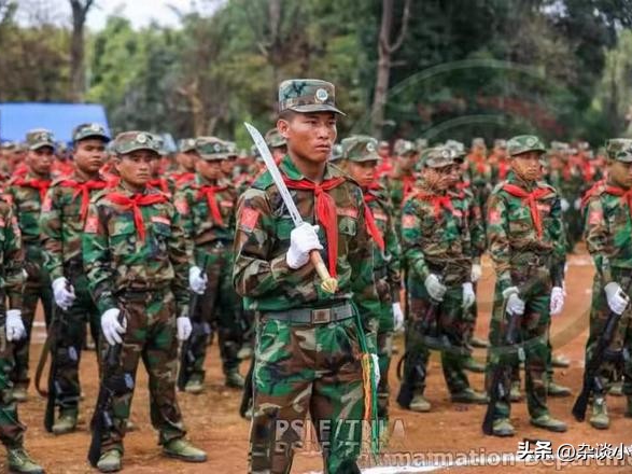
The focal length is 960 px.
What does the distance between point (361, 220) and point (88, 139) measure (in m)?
3.83

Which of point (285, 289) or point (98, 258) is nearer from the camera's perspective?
point (285, 289)

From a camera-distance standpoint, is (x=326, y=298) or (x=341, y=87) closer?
(x=326, y=298)

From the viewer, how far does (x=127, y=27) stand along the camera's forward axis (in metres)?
70.6

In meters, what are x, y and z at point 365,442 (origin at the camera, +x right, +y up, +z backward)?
(0.31, -1.27, -5.93)

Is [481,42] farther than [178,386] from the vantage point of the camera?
Yes

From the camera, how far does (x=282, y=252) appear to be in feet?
15.8

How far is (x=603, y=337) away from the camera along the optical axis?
8141mm

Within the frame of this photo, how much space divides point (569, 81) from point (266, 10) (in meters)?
15.8

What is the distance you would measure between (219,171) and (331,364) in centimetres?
546

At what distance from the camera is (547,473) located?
676 cm

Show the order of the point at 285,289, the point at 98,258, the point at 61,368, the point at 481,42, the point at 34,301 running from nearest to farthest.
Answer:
the point at 285,289
the point at 98,258
the point at 61,368
the point at 34,301
the point at 481,42

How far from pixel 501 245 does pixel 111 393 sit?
338 cm

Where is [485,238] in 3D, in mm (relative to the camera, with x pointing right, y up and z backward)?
(1873, -18, -10576)

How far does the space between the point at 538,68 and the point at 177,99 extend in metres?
23.7

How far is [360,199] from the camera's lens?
198 inches

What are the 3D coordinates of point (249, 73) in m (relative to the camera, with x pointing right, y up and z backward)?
(-2.24, 5.48, -32.12)

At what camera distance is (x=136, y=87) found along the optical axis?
45.2m

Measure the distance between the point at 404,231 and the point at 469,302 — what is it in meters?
0.95

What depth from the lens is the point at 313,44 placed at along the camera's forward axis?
29549 mm

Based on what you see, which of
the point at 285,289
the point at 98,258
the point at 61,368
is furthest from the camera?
the point at 61,368

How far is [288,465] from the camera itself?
486 cm

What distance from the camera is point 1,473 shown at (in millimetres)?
6921
